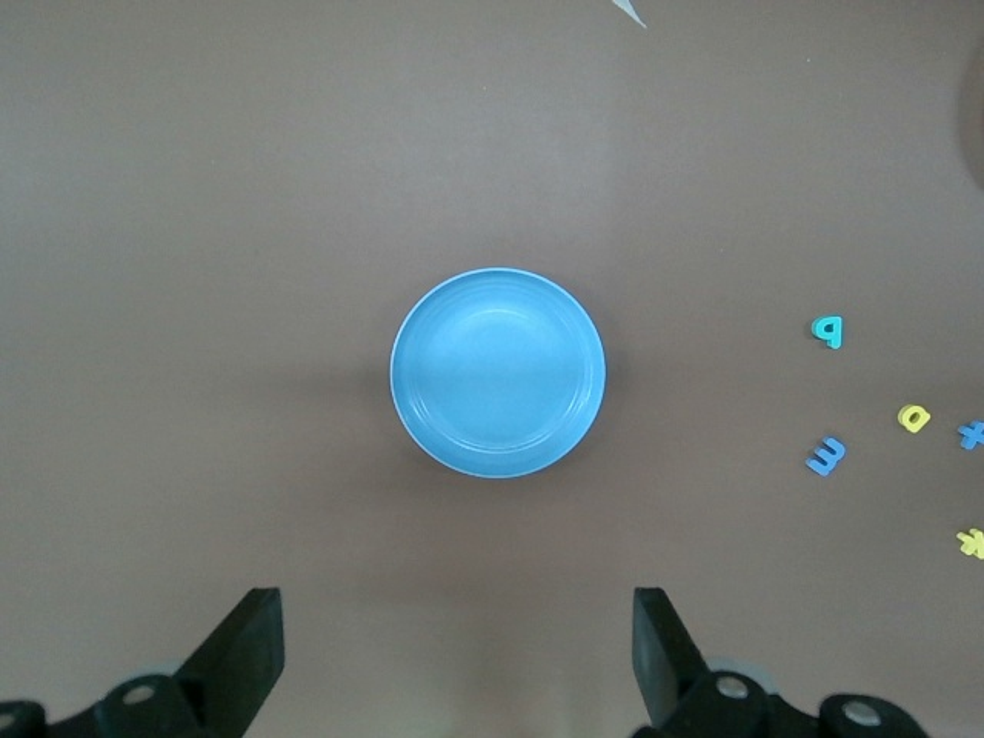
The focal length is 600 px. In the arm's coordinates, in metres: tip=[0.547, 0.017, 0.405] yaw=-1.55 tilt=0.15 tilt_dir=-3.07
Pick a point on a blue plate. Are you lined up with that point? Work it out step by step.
Blue plate: at (497, 365)
Going straight down, the gripper lands at: (481, 338)
Offset right in the picture ≈ 0.014 m
Offset up in the picture ≈ -0.025 m
Picture right, in the arm's axes = (cos(yaw), sin(yaw)) = (cos(-1.55), sin(-1.55)) = (0.021, -1.000)
Picture up, in the arm's axes = (-sin(yaw), cos(yaw)) = (1.000, 0.021)
Move = offset right * picture right + offset up * picture up = 0.014 * (0.021, -1.000) + (-0.025) * (1.000, 0.021) = (-0.025, -0.015) m
New position = tip + move = (0.547, 0.017) + (-0.025, -0.015) = (0.522, 0.002) m
Length of the move = sqrt((-0.025)^2 + (-0.015)^2) = 0.029 m
Lined up (within 0.02 m)? 0.029 >= 0.02, so no
